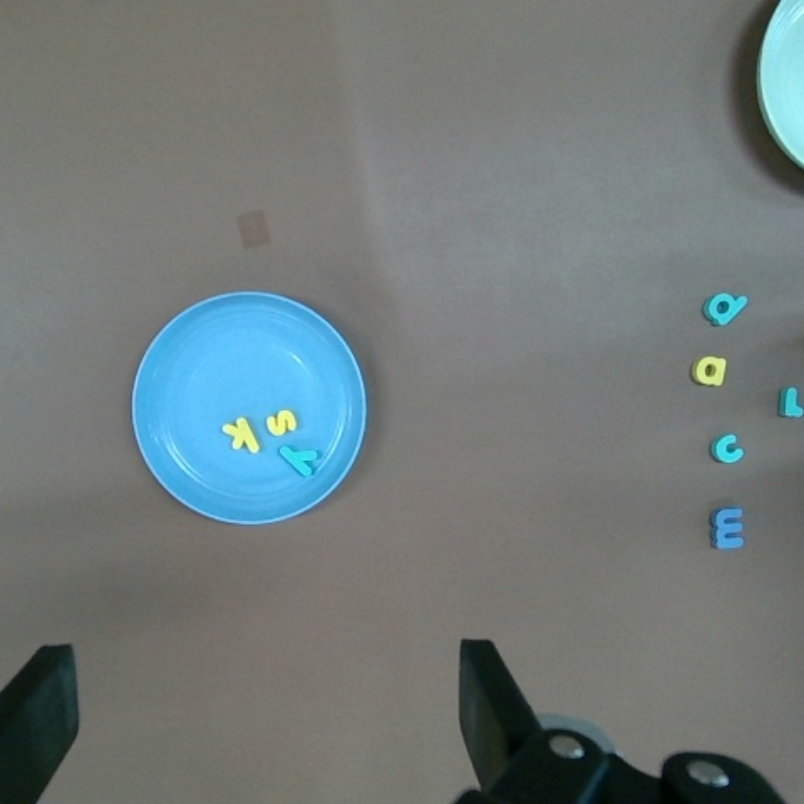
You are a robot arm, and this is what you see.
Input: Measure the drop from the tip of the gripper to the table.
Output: 41.2 cm.
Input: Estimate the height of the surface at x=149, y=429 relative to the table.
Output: 1.7 cm.
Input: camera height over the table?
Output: 56.9 cm.
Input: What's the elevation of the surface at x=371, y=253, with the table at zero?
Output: 0.0 cm.
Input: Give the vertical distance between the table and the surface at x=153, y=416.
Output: 1.5 cm.
